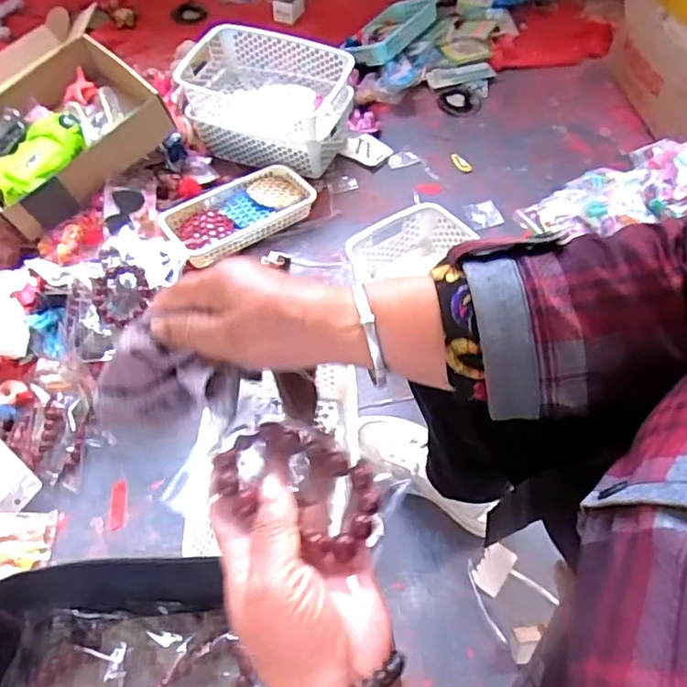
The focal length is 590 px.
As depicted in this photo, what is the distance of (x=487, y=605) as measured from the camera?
2.391 feet

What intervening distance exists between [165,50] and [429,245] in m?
0.960

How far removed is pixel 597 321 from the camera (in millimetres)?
320

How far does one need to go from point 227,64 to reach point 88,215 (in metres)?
0.448

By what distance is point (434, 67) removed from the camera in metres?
1.373

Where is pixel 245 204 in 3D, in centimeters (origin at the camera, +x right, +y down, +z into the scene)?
(-18.0, -25.4, 108.6)

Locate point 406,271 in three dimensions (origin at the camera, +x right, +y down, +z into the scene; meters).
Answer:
(0.109, -0.125, 1.033)

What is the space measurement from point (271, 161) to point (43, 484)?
2.349 ft

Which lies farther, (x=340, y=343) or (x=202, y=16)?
(x=202, y=16)

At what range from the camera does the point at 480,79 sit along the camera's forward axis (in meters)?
1.360

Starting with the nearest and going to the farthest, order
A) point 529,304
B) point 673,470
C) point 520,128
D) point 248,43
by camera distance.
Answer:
1. point 673,470
2. point 529,304
3. point 248,43
4. point 520,128

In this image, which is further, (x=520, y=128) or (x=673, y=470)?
(x=520, y=128)

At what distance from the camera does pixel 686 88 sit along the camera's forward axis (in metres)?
1.152

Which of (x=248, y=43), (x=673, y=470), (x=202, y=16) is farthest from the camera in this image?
(x=202, y=16)

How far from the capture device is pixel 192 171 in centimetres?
115.2

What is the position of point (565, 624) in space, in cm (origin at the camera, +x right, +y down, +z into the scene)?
(13.5, 17.0, 36.0)

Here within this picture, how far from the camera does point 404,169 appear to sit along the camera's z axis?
1.211 metres

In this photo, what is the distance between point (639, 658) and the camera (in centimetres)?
21.1

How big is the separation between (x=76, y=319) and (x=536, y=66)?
1.193 metres

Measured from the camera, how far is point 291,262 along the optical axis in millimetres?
1042

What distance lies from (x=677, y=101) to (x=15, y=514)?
4.473 feet

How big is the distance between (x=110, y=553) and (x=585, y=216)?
2.733ft
